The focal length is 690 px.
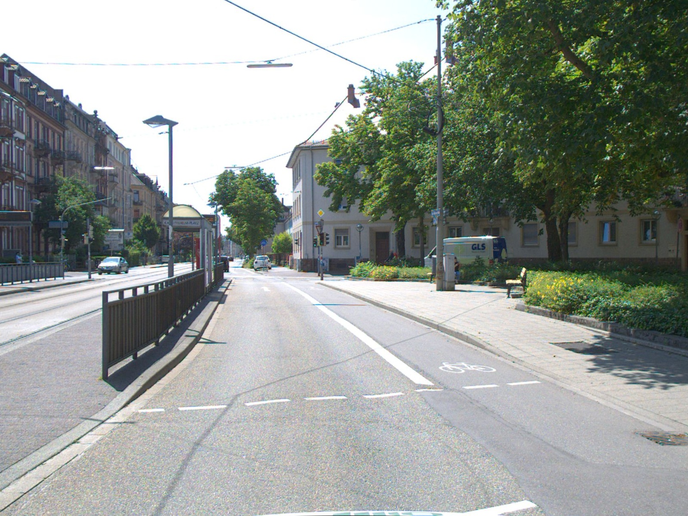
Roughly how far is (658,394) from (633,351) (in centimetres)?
315

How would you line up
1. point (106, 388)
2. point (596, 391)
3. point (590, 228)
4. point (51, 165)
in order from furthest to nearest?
point (51, 165) > point (590, 228) > point (596, 391) > point (106, 388)

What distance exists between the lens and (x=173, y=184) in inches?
554

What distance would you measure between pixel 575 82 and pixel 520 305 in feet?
21.5

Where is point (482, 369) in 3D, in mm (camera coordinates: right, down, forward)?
(1999, 1535, 10034)

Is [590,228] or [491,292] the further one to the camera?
[590,228]

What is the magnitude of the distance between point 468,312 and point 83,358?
10.1 metres

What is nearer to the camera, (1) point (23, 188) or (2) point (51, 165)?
(1) point (23, 188)

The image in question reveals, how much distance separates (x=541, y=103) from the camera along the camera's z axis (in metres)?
12.1

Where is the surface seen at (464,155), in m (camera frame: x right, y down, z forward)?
(5.09, -4.13, 29.30)

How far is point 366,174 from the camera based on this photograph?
5502cm

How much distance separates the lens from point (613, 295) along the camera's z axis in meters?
15.6

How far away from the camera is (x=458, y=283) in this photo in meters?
29.8

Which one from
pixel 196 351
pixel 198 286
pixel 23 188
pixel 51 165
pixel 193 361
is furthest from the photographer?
pixel 51 165

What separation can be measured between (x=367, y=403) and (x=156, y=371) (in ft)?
9.32

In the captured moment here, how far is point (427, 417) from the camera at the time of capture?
692 centimetres

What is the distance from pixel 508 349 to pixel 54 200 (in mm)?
65906

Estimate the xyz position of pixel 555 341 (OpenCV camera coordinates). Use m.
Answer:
(3.78, 1.42, 12.38)

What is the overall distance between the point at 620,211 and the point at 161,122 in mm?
39707

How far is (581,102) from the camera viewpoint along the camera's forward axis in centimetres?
1222

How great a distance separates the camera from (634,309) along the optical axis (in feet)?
42.4

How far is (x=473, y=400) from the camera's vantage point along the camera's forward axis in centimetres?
776
